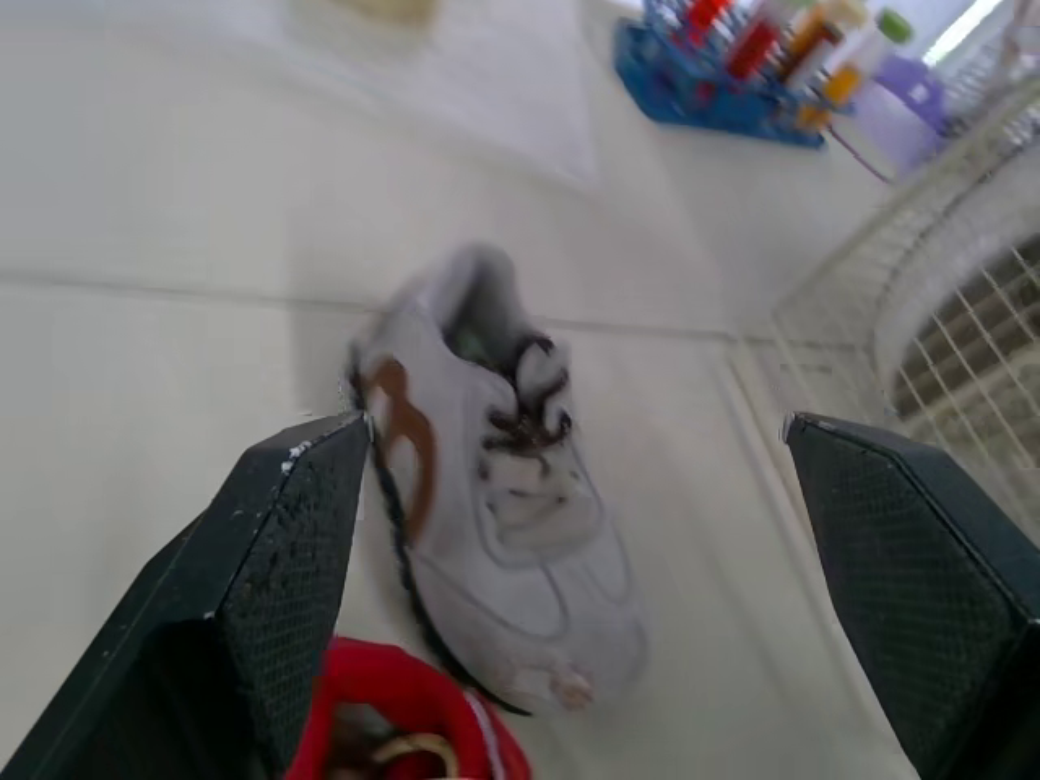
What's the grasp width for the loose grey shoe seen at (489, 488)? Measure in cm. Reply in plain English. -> The physical width of the loose grey shoe seen at (489, 488) comes out to 7.0 cm.
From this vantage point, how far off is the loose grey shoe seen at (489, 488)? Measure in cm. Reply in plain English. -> The loose grey shoe seen at (489, 488) appears at a camera distance of 20.2 cm.
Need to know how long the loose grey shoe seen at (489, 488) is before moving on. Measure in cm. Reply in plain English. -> The true length of the loose grey shoe seen at (489, 488), not its pixel size, is 15.3 cm.
